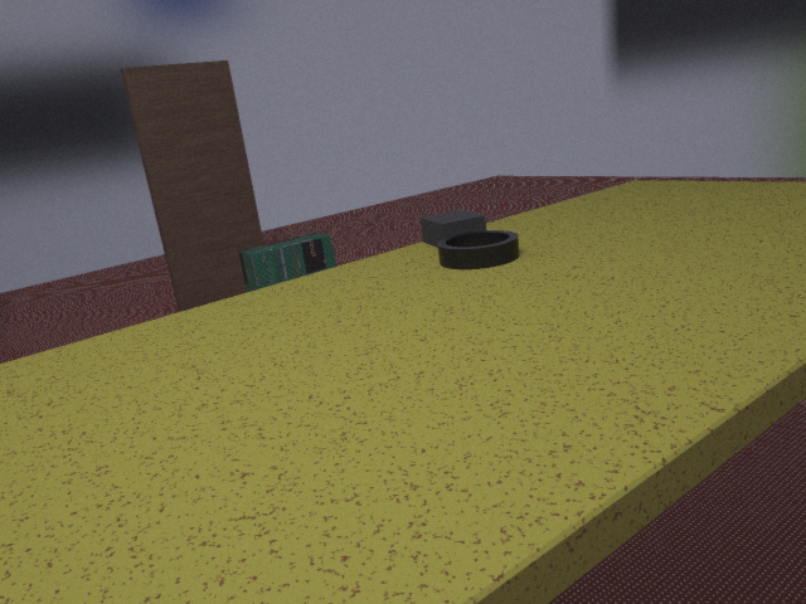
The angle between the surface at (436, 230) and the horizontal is 89°.
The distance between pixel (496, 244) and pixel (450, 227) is 121 mm.
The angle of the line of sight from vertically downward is 73°.
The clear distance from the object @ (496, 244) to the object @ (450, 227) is 28 mm.
